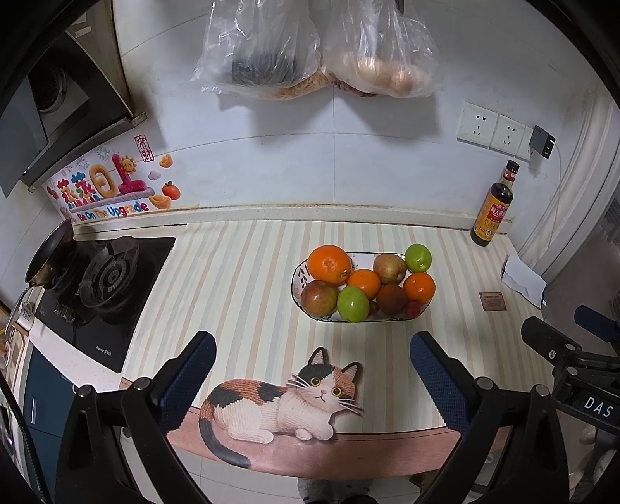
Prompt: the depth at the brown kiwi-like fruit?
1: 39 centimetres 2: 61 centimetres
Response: 1

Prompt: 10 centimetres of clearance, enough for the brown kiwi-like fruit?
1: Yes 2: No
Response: 1

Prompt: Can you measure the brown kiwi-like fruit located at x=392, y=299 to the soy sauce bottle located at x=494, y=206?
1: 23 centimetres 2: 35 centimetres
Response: 2

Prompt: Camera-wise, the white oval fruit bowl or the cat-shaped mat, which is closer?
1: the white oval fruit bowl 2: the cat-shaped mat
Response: 2

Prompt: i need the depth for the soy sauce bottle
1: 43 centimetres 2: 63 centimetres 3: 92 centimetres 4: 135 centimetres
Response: 1

